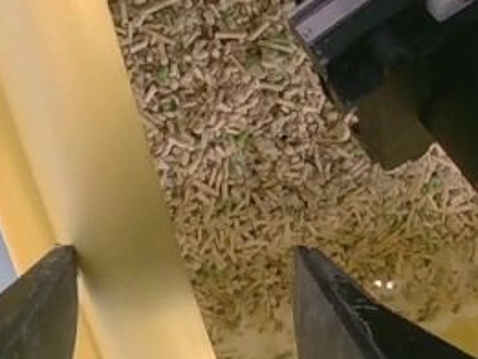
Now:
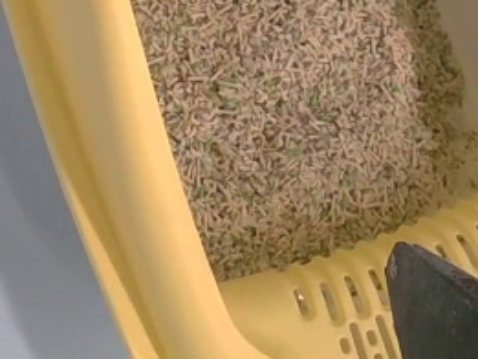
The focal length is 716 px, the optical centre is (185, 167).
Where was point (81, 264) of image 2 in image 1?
hidden
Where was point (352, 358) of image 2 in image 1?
out of view
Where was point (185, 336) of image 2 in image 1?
out of view
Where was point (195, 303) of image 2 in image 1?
out of view
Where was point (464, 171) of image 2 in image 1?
out of view
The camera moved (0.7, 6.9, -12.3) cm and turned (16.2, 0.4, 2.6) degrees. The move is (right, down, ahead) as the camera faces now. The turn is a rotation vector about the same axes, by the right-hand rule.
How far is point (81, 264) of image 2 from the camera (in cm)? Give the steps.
Match in image 1: hidden, so can't triangulate
Depth by eye ~ 36.3 cm
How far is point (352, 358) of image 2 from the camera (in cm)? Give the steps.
Match in image 1: out of view, so can't triangulate
Depth by eye ~ 28.8 cm
